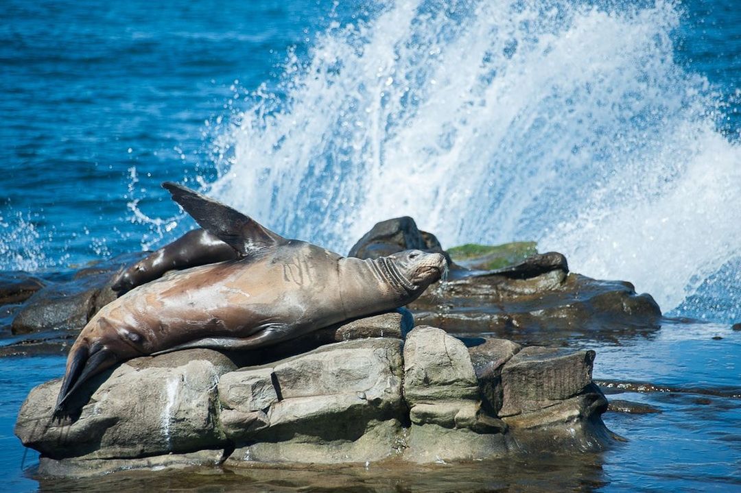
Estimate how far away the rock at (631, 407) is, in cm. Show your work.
Edges: (607, 405), (661, 411)
Physical span ≈ 33.4 cm
Span in the image = sqrt((661 - 607)^2 + (411 - 405)^2) = 54 px
Focal length ≈ 2010 px
Depth = focal length * physical span / span in the image = 2010 * 33.4 / 54 = 1243.2 cm
